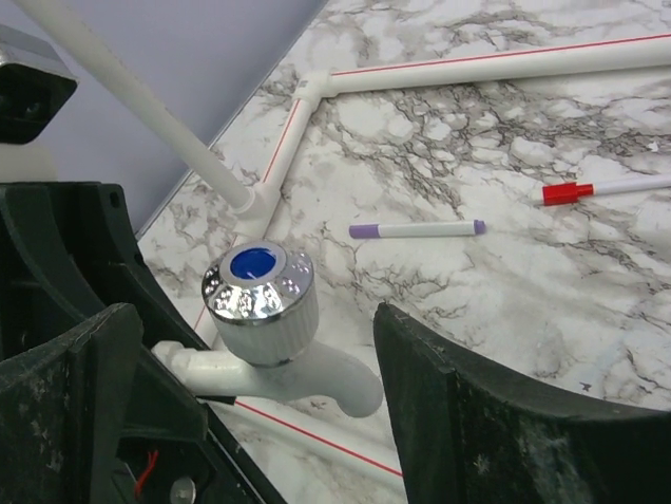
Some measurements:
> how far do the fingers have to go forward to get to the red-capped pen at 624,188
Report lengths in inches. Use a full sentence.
Ignoring sideways offset, the red-capped pen at 624,188 is ahead of the fingertips along the gripper's axis by 6.9in.
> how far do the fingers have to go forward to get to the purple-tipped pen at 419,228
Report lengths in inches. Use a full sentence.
Ignoring sideways offset, the purple-tipped pen at 419,228 is ahead of the fingertips along the gripper's axis by 7.9in.
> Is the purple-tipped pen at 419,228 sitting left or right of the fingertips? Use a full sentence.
Measured against the claw, the purple-tipped pen at 419,228 lies right.
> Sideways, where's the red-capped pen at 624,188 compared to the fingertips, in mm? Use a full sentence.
The left/right gap between the gripper fingers and the red-capped pen at 624,188 measures 270mm right.
